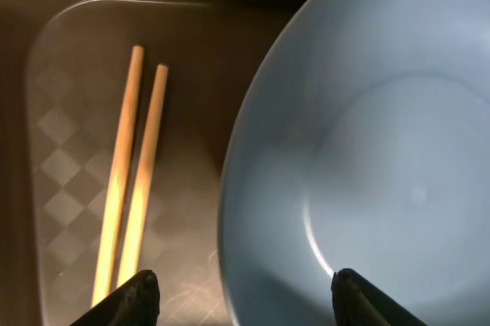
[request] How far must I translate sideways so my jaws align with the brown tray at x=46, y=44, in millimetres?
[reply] 79 mm left
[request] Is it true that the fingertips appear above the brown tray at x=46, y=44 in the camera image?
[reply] no
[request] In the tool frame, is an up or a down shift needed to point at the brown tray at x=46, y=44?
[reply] up
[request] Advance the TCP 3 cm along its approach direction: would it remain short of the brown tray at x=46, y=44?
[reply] yes
